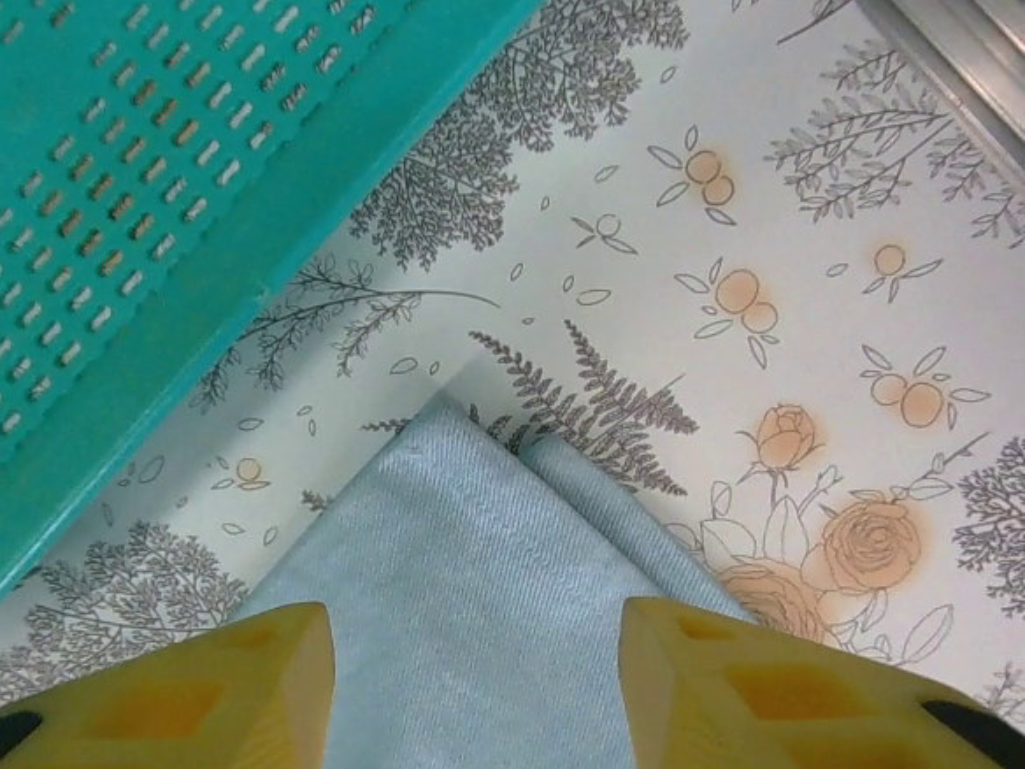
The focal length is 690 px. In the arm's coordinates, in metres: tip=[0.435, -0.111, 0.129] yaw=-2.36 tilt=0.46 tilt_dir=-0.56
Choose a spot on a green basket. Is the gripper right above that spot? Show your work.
Green basket: at (137, 139)
Spot straight below the gripper: (511, 507)
Gap right in the image ≈ -0.109 m
Gap up in the image ≈ 0.108 m
Image right, in the arm's axes = (cos(yaw), sin(yaw)) = (cos(-2.36), sin(-2.36)) = (-0.710, -0.704)
Image up, in the arm's axes = (-sin(yaw), cos(yaw)) = (0.704, -0.710)
Move = gap right × image right + gap up × image up = -0.109 × (-0.710, -0.704) + 0.108 × (0.704, -0.710) = (0.153, 0.000) m
New position = tip + move = (0.435, -0.111) + (0.153, 0.000) = (0.588, -0.111) m
Distance to move = √(0.153² + 0.000²) = 0.153 m
Lined up (within 0.02 m)? 0.153 ≥ 0.02, so no
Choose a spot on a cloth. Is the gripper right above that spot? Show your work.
Cloth: at (473, 576)
Spot straight below the gripper: (511, 507)
Gap right in the image ≈ -0.011 m
Gap up in the image ≈ -0.021 m
Image right, in the arm's axes = (cos(yaw), sin(yaw)) = (cos(-2.36), sin(-2.36)) = (-0.710, -0.704)
Image up, in the arm's axes = (-sin(yaw), cos(yaw)) = (0.704, -0.710)
Move = gap right × image right + gap up × image up = -0.011 × (-0.710, -0.704) + (-0.021) × (0.704, -0.710) = (-0.007, 0.023) m
New position = tip + move = (0.435, -0.111) + (-0.007, 0.023) = (0.428, -0.088) m
Distance to move = √((-0.007)² + 0.023²) = 0.024 m
Lined up (within 0.02 m)? 0.024 ≥ 0.02, so no
